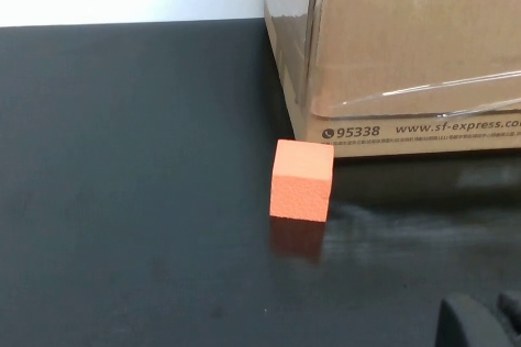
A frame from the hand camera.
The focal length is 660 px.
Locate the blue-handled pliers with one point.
No blue-handled pliers in view, so I can't say.
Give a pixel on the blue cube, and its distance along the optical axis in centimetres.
I can't find the blue cube in this picture.
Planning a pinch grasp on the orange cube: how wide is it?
Roughly 3.8 cm.
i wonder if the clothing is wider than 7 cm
I can't tell, because I don't see any clothing.
